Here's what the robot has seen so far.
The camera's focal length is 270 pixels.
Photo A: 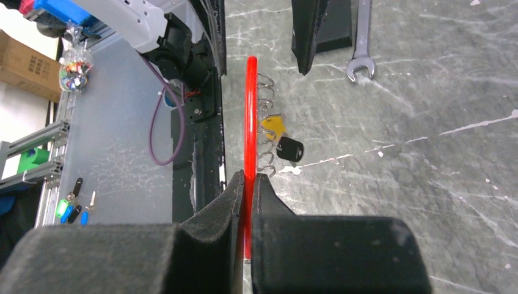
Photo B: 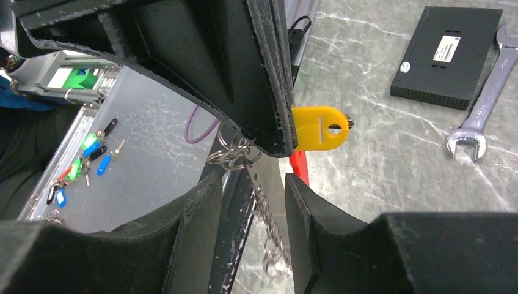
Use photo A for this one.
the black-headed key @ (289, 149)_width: 1.4 in
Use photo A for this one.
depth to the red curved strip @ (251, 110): 5.9 in
